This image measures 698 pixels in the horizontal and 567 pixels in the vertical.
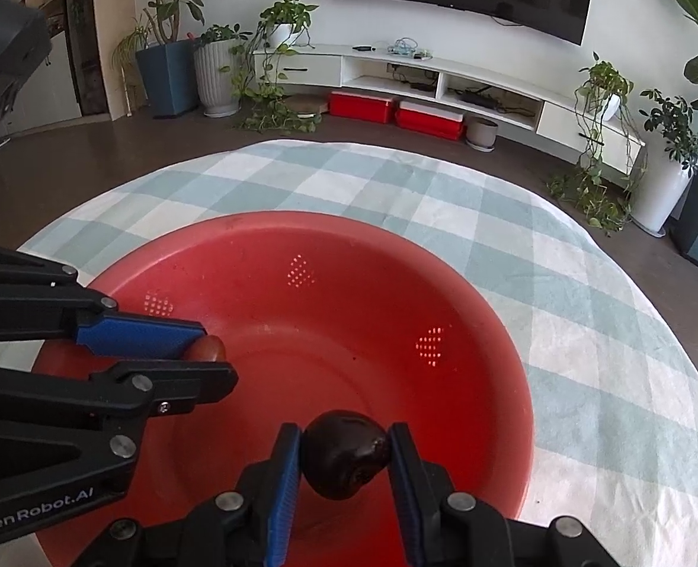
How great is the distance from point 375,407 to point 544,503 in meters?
0.099

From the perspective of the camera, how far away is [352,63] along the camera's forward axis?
67.03 inches

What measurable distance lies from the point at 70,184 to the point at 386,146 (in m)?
1.669

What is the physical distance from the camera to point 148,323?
126 millimetres

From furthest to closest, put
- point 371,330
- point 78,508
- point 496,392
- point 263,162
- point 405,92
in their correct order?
1. point 405,92
2. point 263,162
3. point 371,330
4. point 496,392
5. point 78,508

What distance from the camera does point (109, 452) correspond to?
6.5 cm

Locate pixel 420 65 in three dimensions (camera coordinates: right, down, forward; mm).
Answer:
(338, -1065, 1503)

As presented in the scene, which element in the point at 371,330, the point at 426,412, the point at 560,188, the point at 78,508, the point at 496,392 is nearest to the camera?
the point at 78,508

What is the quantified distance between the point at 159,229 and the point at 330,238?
17.2 cm

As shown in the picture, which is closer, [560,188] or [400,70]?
[560,188]

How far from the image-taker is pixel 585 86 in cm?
122.4

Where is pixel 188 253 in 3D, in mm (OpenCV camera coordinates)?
(-81, -17, 171)

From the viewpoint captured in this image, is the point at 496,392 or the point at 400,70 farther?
the point at 400,70

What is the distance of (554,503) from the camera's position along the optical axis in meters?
0.131

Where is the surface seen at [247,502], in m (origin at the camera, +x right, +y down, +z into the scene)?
(-0.023, 0.049, 0.069)

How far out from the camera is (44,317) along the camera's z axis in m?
0.097

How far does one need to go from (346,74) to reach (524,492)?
201.6 centimetres

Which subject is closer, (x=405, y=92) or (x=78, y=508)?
(x=78, y=508)

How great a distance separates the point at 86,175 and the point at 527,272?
2128mm

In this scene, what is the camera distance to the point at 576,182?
4.828ft

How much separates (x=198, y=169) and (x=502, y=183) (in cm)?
32.7

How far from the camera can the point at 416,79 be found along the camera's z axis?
1803 mm

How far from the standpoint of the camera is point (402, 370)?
0.172 metres
